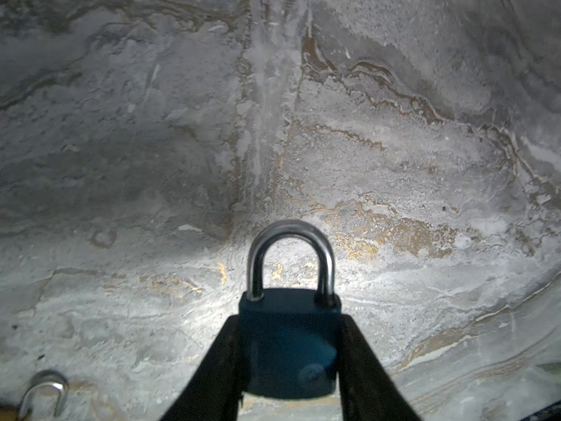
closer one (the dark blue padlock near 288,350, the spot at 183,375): the dark blue padlock near 288,350
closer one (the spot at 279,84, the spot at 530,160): the spot at 279,84
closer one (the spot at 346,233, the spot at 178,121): the spot at 178,121
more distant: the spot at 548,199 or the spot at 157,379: the spot at 548,199
